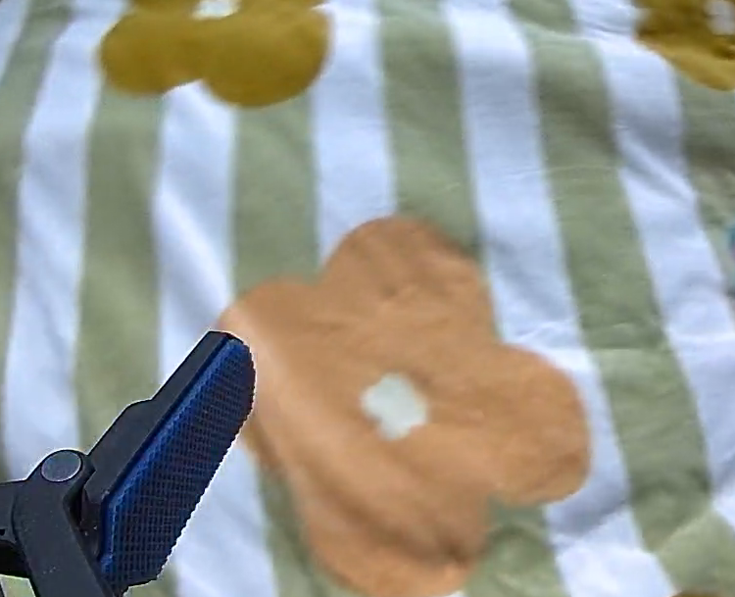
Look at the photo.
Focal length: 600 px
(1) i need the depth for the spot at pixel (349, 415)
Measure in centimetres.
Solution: It's about 44.1 centimetres away.
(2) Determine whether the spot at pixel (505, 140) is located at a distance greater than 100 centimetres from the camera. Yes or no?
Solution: No.
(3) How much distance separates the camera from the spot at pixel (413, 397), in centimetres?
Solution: 45.0 centimetres, roughly.
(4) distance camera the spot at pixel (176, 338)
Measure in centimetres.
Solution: 45.3 centimetres or so.
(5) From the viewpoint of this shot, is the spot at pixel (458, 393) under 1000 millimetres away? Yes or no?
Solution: Yes.
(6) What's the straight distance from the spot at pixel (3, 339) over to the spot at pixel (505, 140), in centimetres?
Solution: Somewhere around 47.2 centimetres.
